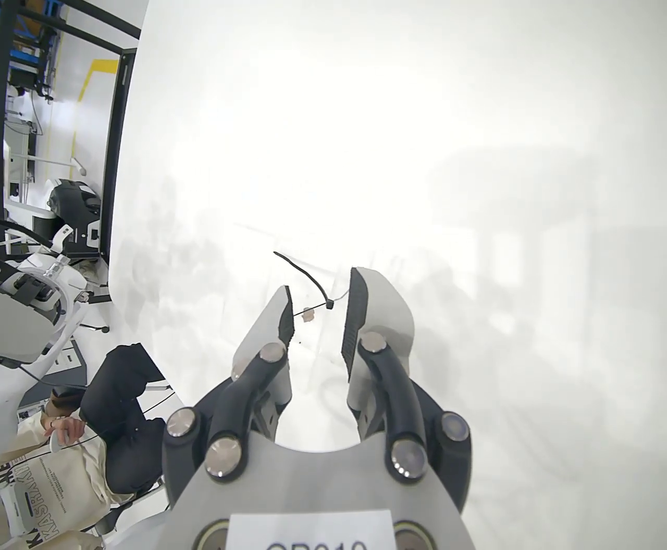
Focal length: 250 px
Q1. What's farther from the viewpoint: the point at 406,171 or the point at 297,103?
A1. The point at 297,103

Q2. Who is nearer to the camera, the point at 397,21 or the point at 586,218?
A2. The point at 586,218

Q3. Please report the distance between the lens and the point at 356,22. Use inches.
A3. 6.4 inches

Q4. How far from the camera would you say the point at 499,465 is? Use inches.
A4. 5.6 inches

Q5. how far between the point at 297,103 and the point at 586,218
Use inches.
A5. 8.0 inches

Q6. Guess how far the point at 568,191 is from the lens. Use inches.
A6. 4.6 inches

